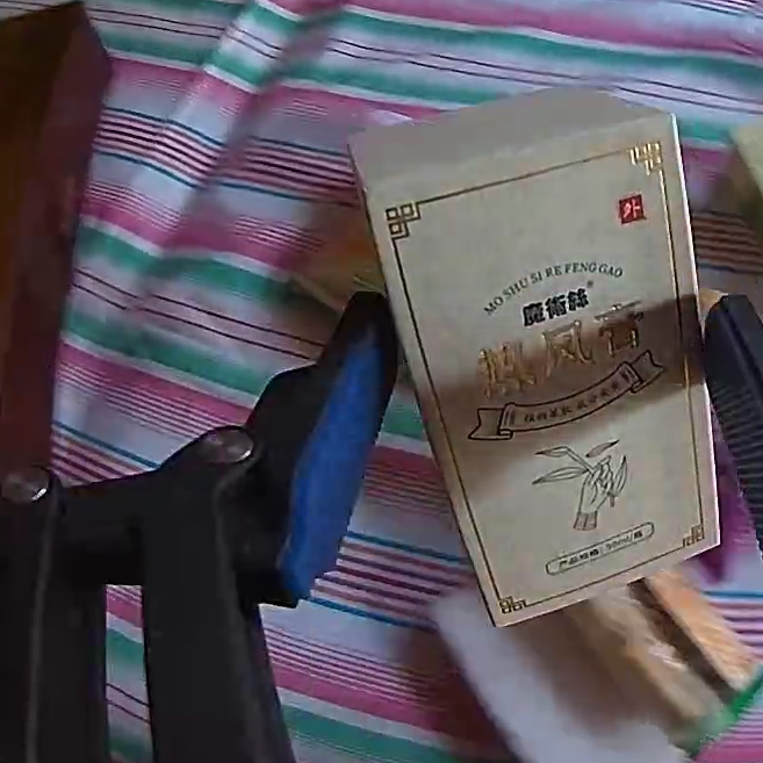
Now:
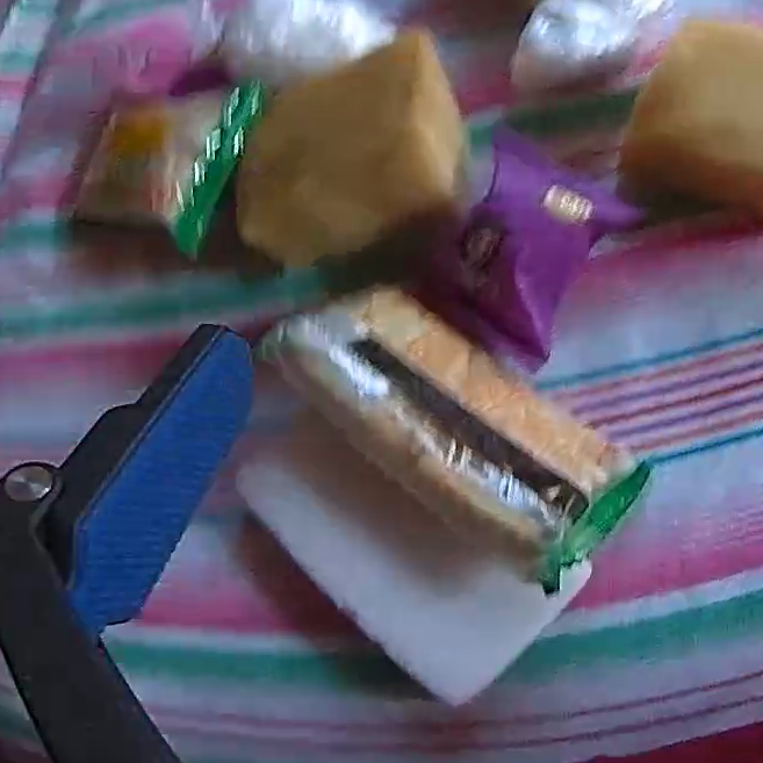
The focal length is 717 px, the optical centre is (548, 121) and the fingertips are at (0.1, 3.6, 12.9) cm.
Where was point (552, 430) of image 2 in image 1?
[718, 637]
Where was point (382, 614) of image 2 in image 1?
[538, 740]
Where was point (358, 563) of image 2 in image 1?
[530, 699]
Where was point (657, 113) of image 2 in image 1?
out of view
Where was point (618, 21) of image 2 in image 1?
out of view
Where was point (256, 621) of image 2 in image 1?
[394, 712]
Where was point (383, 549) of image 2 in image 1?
[556, 693]
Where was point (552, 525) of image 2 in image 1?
[712, 709]
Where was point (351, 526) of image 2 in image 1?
[533, 670]
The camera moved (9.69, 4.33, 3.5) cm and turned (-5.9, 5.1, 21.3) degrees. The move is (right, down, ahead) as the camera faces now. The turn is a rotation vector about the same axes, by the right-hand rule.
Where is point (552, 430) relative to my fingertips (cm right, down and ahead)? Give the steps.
In image 1: (718, 637)
Lens distortion: too large to triangulate
Depth ≈ 18.1 cm
Right of the camera ≈ 0.1 cm
Down from the camera ≈ 8.3 cm
From the fingertips = (right, down, depth) - fingertips = (0.1, 8.3, 18.1) - (0.1, 3.6, 12.9) = (0.0, 4.7, 5.2) cm
Is that point where the fingertips would close? no
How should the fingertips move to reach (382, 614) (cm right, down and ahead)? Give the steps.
In image 1: (538, 740)
Lens distortion: too large to triangulate
Depth ≈ 15.8 cm
Right of the camera ≈ -4.5 cm
Down from the camera ≈ 13.5 cm
From the fingertips = (right, down, depth) - fingertips = (-4.5, 13.5, 15.8) - (0.1, 3.6, 12.9) = (-4.6, 9.9, 2.9) cm
Is that point where the fingertips would close? no
